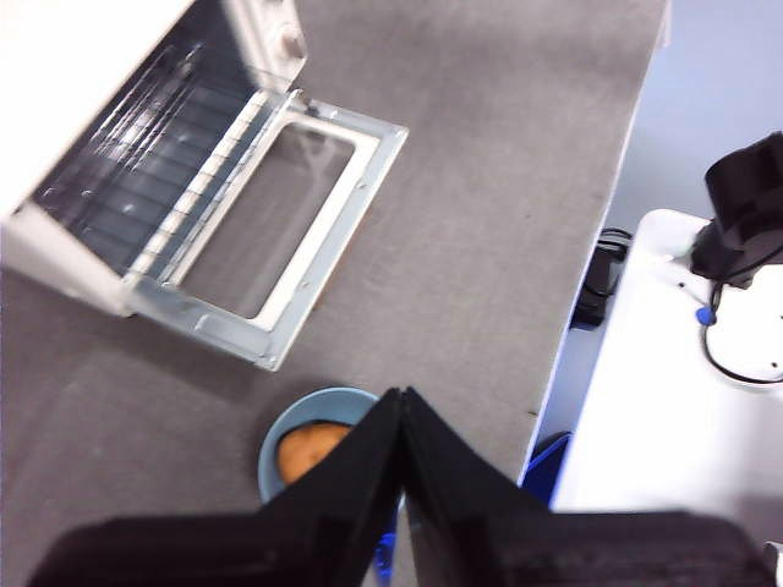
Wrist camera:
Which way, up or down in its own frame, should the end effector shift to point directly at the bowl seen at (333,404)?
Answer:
Down
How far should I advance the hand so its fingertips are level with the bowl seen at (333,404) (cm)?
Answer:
~30.1 centimeters
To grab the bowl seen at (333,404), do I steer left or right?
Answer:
Left
